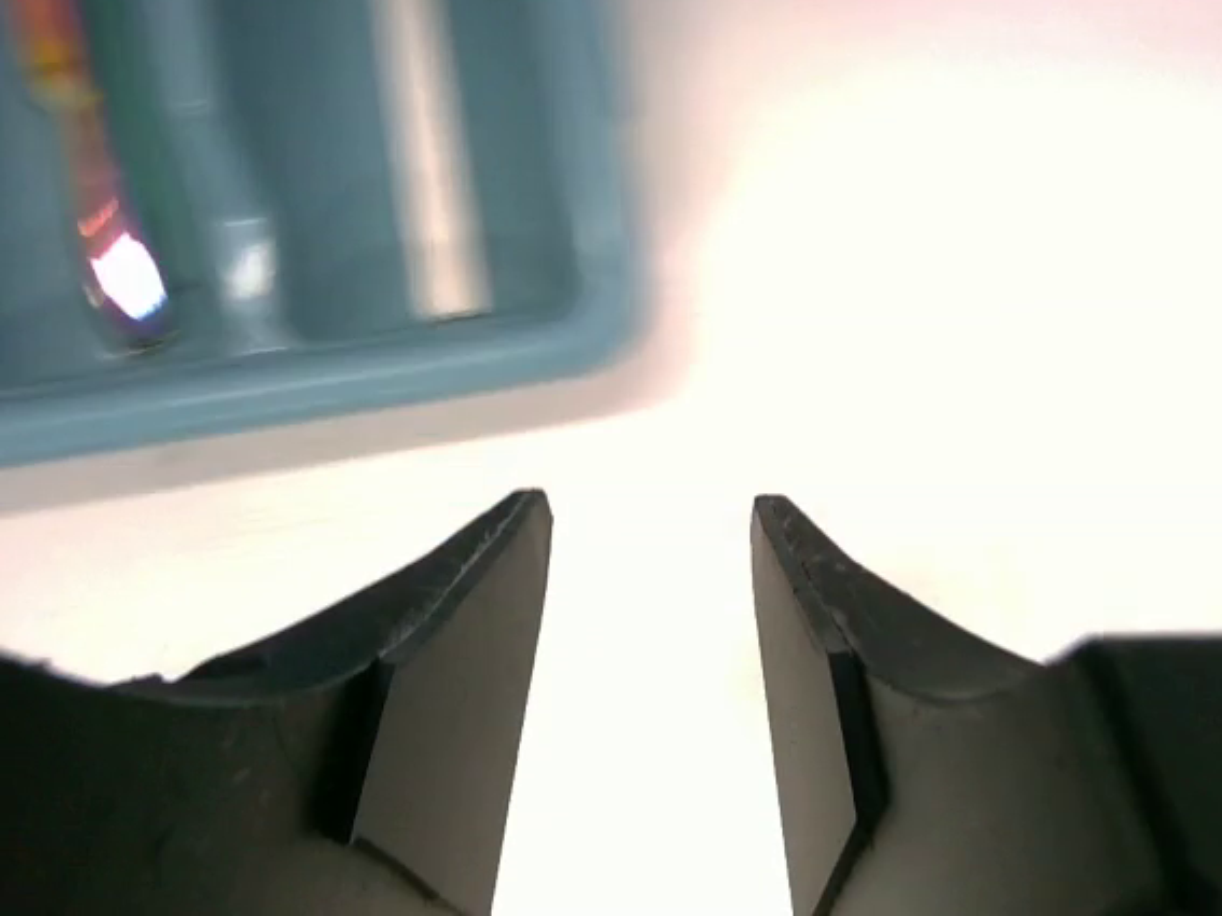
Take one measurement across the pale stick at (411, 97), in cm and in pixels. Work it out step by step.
Real size: about 3.0 cm
Edges: (383, 102), (458, 91)
Size in pixels = sqrt((458 - 383)^2 + (102 - 91)^2) = 76 px
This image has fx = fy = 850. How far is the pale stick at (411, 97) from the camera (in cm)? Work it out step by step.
Depth = focal length * real size / size in pixels = 850 * 3.0 / 76 = 33.6 cm
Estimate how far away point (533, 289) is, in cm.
34.2
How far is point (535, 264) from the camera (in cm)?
34.0
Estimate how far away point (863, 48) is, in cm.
37.4
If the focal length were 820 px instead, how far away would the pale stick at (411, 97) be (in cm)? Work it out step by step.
Depth = focal length * real size / size in pixels = 820 * 3.0 / 76 = 32.4 cm
